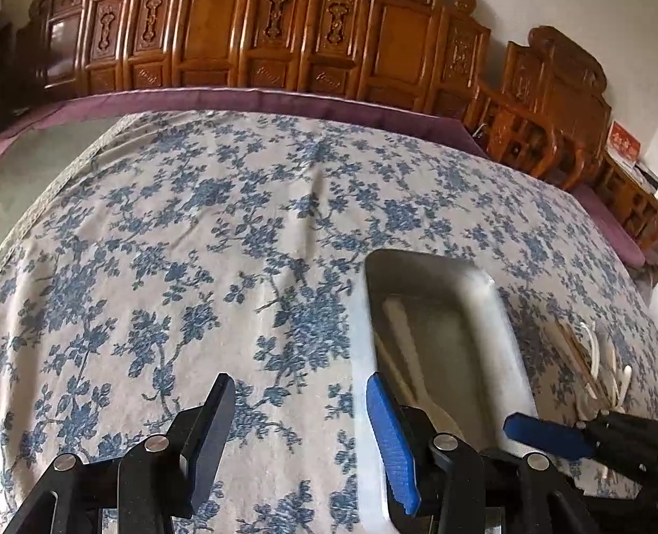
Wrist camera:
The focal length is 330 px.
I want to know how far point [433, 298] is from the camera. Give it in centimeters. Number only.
29.2
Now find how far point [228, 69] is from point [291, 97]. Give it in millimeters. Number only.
296
